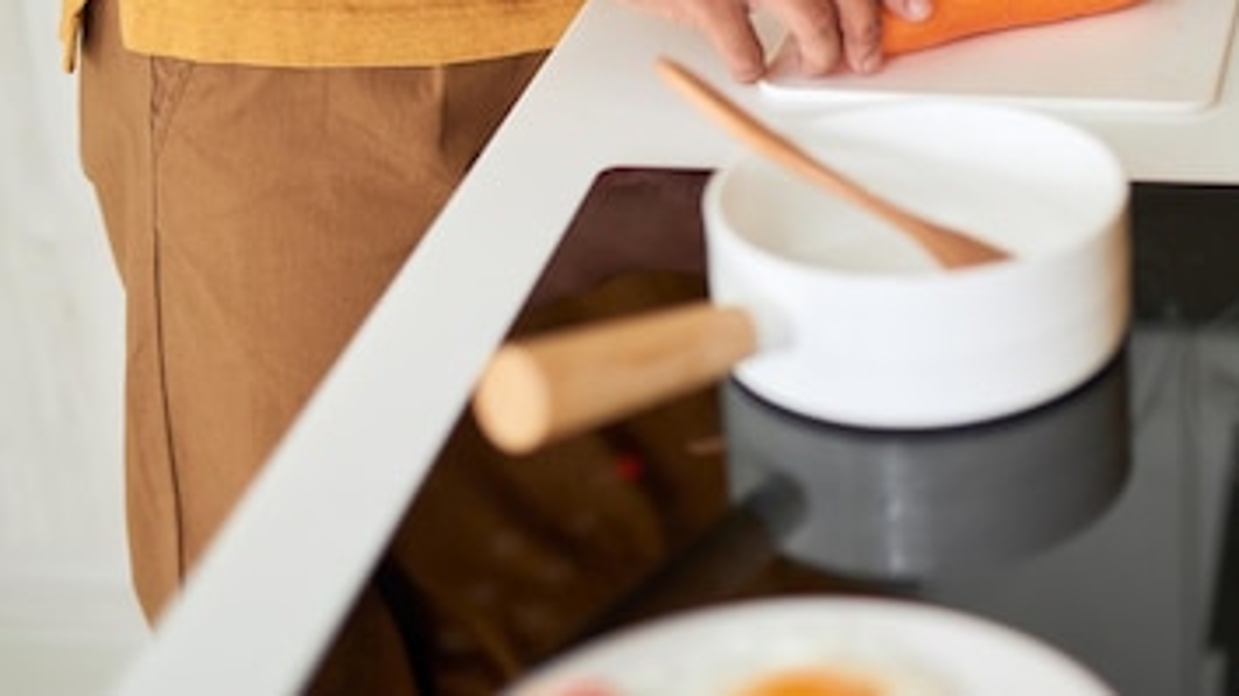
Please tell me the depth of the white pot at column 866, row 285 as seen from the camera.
5.3 ft
